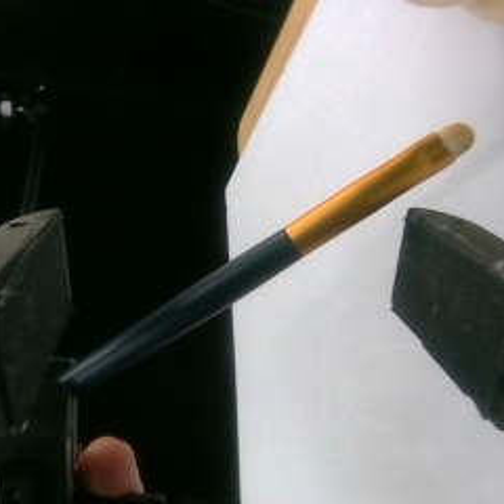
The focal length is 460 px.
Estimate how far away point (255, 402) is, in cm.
45.0
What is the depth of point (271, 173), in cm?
45.5
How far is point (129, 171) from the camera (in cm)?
145.2
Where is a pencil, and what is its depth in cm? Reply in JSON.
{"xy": [442, 145], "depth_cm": 9.0}
